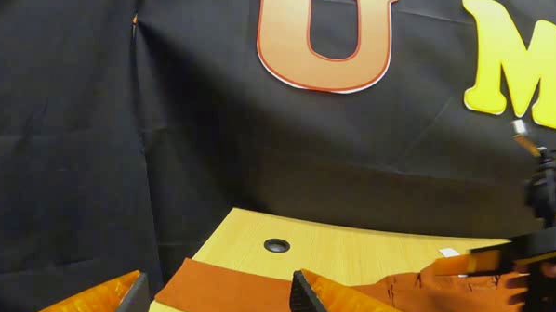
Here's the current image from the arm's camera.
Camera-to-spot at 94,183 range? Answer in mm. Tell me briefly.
The spot at 94,183 sits about 548 mm away.

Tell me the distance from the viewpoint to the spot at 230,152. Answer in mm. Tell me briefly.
Looks like 675 mm.

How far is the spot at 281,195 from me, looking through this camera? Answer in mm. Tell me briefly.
Depth: 701 mm.

